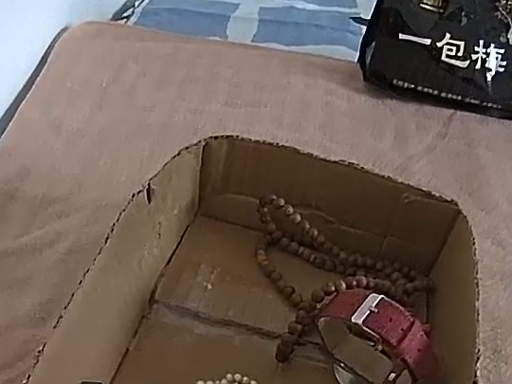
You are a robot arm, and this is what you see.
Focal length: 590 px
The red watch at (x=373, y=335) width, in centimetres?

6.2

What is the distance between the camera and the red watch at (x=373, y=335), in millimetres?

257

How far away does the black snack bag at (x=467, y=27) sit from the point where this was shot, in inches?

19.1

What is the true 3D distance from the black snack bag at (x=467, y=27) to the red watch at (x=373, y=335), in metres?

0.359

